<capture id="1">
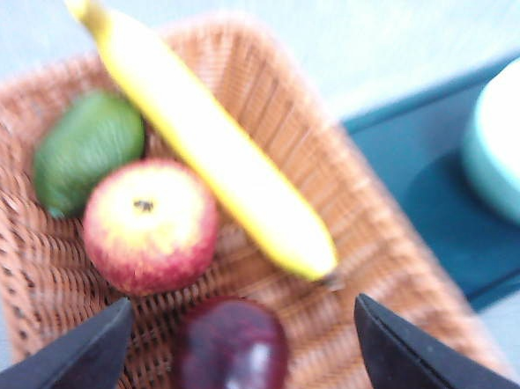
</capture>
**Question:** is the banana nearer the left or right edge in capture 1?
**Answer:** left

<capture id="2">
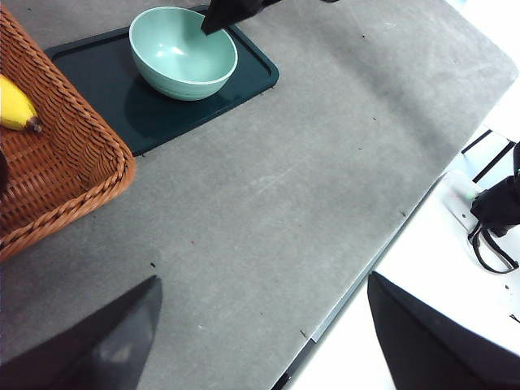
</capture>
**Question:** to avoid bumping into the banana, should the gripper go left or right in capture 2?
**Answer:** right

